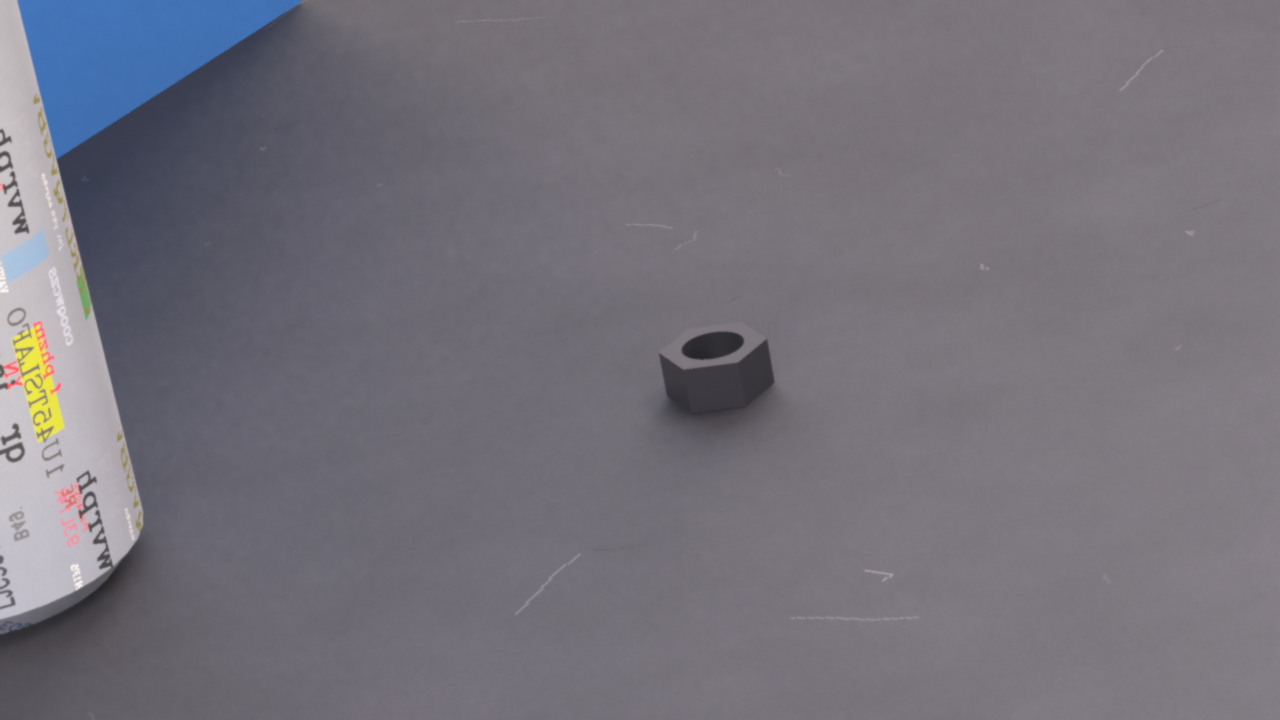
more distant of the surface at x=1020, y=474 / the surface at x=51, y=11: The surface at x=51, y=11.
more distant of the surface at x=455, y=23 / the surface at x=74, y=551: The surface at x=455, y=23.
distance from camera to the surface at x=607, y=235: 97 cm.
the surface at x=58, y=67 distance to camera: 107 cm.
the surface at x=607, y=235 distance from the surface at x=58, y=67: 17 cm.
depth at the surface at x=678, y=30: 108 cm.
